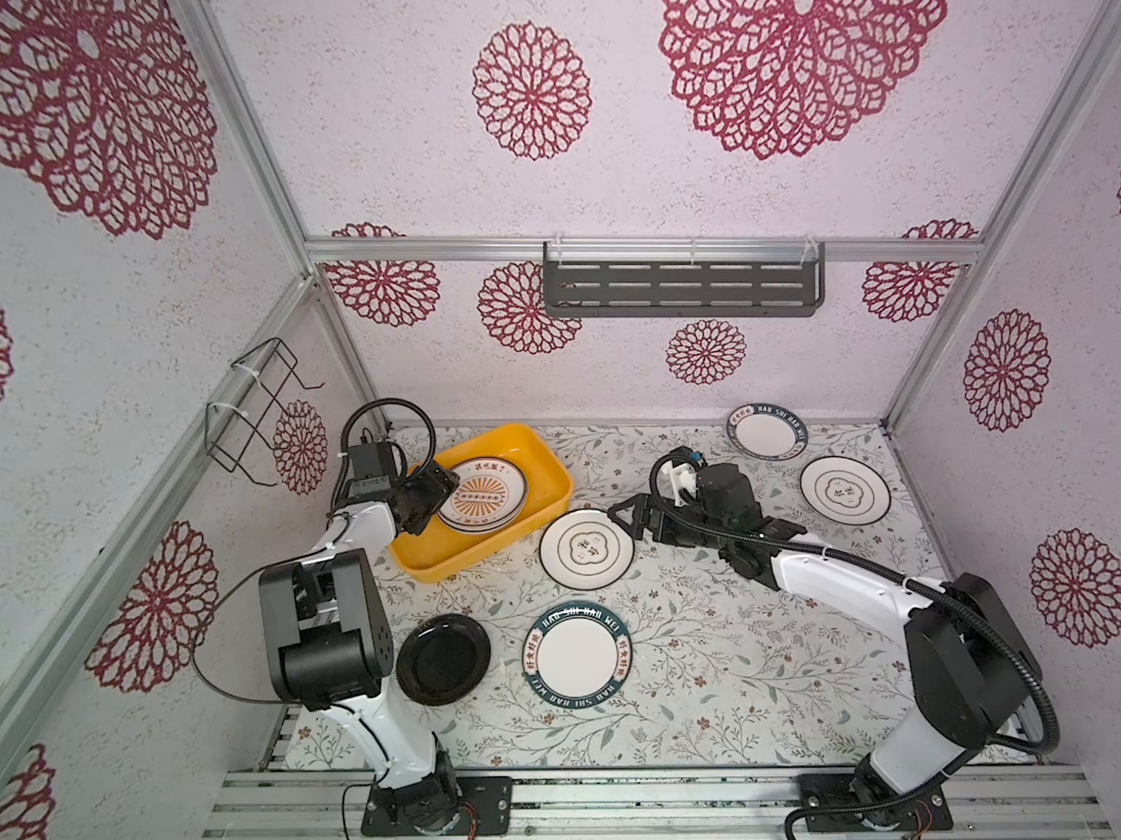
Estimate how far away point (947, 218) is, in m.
0.939
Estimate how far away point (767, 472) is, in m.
1.161
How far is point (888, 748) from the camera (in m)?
0.619
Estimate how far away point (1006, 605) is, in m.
0.935
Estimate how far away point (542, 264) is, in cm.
92.0
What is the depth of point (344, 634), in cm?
49.7
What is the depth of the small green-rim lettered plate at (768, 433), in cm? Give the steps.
Edges: (725, 433), (811, 433)
Real span ≈ 19.4 cm
Span in the image = 811 - 725 = 86 px
Focal length ≈ 540 px
Depth = focal length * real span / span in the image = 540 * 19.4 / 86 = 121.8 cm
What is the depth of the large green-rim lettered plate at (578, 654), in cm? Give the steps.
Edges: (539, 615), (616, 692)
Real span ≈ 18.1 cm
Span in the image = sqrt((616 - 539)^2 + (692 - 615)^2) = 109 px
Depth = focal length * real span / span in the image = 540 * 18.1 / 109 = 89.7 cm
